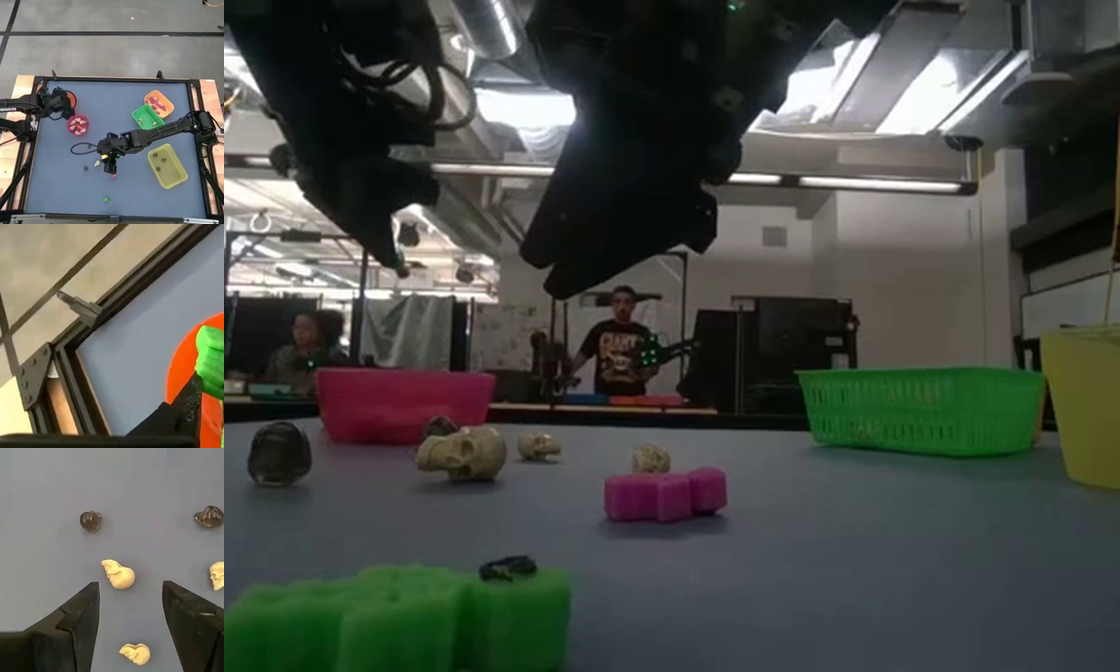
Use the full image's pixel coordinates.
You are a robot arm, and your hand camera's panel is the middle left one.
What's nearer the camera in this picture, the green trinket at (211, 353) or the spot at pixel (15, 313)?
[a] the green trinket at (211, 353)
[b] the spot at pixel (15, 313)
[a]
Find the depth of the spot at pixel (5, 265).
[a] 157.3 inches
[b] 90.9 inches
[b]
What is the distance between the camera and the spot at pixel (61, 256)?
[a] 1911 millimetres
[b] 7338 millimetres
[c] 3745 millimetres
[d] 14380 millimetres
[a]
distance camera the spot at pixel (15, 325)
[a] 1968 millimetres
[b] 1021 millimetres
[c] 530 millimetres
[a]
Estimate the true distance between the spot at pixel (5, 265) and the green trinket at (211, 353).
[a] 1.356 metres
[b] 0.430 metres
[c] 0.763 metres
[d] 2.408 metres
[d]
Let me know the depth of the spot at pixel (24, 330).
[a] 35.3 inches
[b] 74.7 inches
[b]
